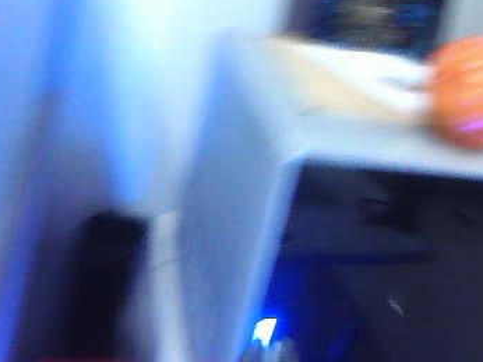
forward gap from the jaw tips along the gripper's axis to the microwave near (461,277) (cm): 25.0
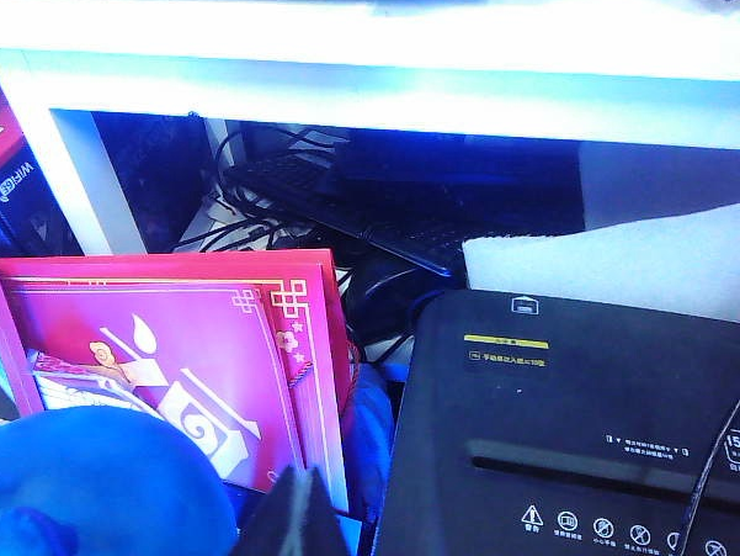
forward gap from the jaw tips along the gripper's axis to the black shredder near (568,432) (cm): 22.8
